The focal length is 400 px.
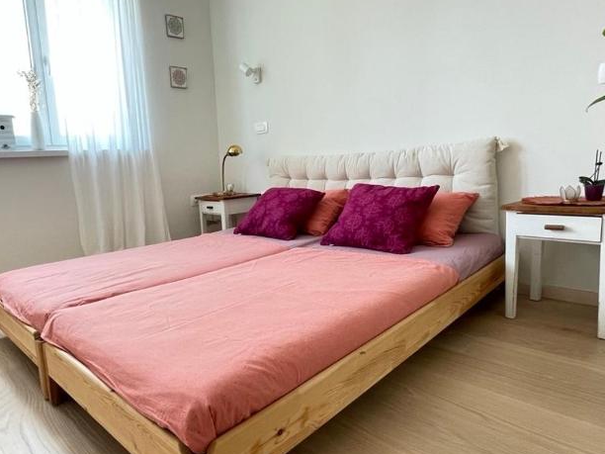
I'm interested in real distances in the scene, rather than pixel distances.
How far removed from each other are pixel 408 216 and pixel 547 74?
1023 millimetres

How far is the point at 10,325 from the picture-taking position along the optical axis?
1.56 metres

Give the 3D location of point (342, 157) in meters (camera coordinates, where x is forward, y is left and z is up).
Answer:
(2.96, -0.24, 0.49)

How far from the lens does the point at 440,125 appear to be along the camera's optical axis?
8.75ft

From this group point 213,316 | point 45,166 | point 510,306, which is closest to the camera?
point 213,316

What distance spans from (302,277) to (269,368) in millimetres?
732

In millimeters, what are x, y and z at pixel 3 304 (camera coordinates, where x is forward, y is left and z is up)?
(1586, 1337, -344)

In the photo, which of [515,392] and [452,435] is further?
[515,392]

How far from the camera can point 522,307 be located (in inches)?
95.1

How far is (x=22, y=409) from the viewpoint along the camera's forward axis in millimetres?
1327

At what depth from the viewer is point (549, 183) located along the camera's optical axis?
2412 millimetres

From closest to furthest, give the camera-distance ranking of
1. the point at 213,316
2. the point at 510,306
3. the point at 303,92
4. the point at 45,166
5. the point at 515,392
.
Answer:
the point at 213,316 < the point at 515,392 < the point at 510,306 < the point at 45,166 < the point at 303,92

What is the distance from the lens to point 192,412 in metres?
0.80

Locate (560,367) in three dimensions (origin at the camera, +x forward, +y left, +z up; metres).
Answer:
(1.75, -0.96, -0.54)

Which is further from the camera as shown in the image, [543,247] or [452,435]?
[543,247]

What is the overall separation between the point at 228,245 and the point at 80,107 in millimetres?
1606

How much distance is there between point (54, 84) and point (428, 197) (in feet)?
8.55

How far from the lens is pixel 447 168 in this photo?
258cm

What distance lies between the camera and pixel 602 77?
86.9 inches

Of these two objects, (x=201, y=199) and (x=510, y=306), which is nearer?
(x=510, y=306)

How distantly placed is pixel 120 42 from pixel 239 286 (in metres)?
2.44

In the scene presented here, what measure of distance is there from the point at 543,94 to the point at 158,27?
9.32 ft

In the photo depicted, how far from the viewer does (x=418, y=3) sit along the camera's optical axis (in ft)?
8.64
